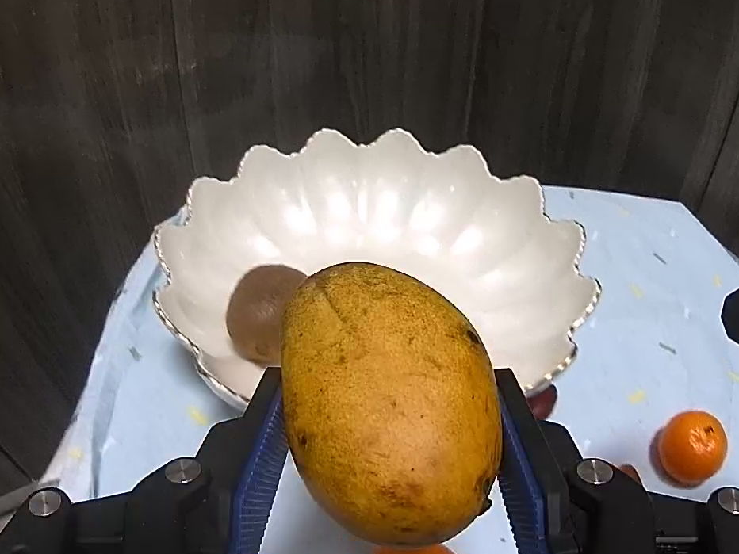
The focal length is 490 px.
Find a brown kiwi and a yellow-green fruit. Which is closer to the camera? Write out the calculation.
Brown kiwi: at (254, 311), depth ≈ 26.8 cm
Yellow-green fruit: at (391, 401), depth ≈ 8.8 cm
Depths: 8.8 < 26.8
Closer to the camera: yellow-green fruit
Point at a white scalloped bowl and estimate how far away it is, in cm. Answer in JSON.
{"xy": [434, 219], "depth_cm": 40.5}
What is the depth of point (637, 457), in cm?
25.4
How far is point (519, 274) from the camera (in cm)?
35.3
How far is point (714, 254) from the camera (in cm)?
40.4
